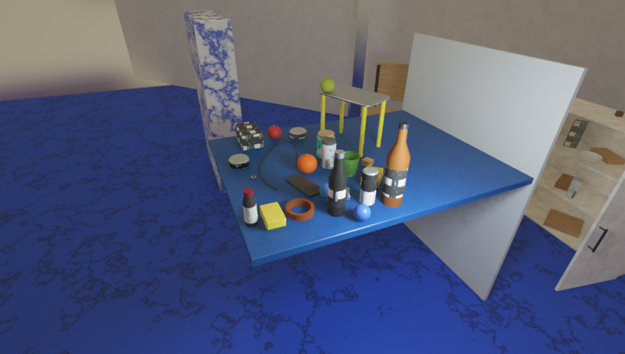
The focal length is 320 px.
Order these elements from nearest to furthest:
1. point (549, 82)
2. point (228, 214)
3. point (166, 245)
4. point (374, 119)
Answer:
point (549, 82) → point (374, 119) → point (166, 245) → point (228, 214)

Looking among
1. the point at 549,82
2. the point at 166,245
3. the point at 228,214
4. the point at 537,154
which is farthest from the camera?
the point at 228,214

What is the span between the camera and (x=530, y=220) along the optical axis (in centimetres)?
227.1

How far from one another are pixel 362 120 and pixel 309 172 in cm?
32.0

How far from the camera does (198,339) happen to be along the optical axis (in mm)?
1503

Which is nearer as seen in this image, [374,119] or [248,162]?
[248,162]

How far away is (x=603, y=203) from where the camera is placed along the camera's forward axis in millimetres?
2004

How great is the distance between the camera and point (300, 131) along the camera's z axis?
1.612 meters

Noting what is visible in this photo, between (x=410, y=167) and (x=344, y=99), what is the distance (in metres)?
0.404

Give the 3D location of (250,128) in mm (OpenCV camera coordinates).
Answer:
(-294, -231, 1546)

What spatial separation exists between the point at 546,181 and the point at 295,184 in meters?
1.930

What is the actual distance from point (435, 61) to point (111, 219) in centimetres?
228.9

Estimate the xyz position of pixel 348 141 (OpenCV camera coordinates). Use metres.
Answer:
(0.180, -0.173, 1.596)

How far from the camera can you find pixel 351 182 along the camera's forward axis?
1277mm

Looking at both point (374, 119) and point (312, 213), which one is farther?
point (374, 119)

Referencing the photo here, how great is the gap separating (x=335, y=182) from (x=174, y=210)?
1.710 m

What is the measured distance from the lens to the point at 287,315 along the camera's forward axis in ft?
5.302

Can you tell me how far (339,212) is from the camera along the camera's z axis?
108.0 cm

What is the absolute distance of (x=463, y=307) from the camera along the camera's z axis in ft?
5.465

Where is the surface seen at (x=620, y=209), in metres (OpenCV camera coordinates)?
(1.423, 0.151, 1.494)

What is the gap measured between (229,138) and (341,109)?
57.9cm

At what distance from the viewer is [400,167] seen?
1054mm

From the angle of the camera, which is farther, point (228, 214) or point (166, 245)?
point (228, 214)
